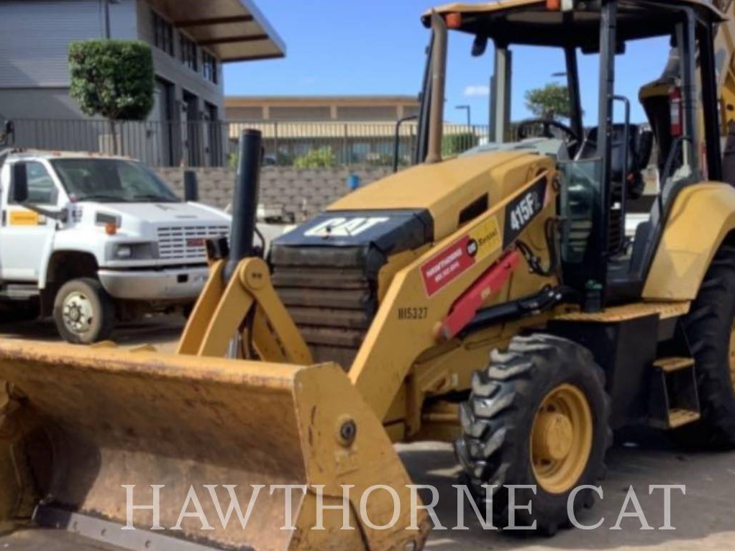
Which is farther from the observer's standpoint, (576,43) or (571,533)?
(576,43)

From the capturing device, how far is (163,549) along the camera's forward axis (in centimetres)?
439

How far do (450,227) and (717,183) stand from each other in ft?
8.19

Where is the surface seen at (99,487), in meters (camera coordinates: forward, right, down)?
(4.81, -1.26, 1.00)

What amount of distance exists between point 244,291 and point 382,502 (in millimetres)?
1290

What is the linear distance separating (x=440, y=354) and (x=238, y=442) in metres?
1.26

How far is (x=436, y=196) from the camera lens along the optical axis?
5.14 m

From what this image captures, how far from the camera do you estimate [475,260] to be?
508cm

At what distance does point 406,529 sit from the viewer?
12.5 ft

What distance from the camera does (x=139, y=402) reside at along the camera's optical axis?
14.5ft

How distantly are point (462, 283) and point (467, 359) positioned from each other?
0.45 metres

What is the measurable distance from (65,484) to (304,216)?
1631cm

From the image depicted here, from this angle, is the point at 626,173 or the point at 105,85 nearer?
the point at 626,173

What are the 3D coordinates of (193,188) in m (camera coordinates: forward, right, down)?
(12.82, -2.16, -1.08)

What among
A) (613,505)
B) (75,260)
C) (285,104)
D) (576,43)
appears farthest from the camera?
(285,104)

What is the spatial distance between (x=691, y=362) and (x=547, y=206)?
4.35 feet

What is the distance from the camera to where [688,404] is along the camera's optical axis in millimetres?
6056

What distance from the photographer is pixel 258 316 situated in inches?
186

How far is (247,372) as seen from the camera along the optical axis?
148 inches

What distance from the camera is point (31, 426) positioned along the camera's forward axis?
16.3 ft

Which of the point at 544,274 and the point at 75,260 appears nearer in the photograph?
the point at 544,274

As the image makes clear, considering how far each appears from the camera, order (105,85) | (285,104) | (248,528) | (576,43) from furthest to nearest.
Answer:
1. (285,104)
2. (105,85)
3. (576,43)
4. (248,528)

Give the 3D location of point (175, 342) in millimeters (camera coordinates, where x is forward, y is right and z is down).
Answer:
(12151, -2277, 798)
